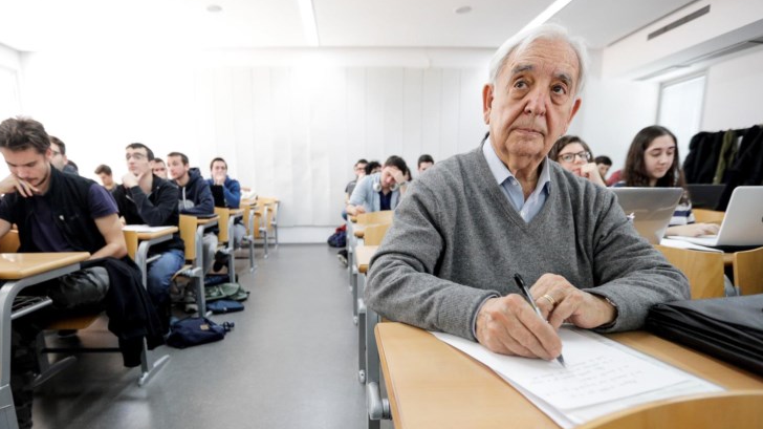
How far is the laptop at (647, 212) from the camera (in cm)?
157.6
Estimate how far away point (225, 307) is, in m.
3.189
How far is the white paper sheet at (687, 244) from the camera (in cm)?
169.5
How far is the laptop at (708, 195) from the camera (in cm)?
273.2
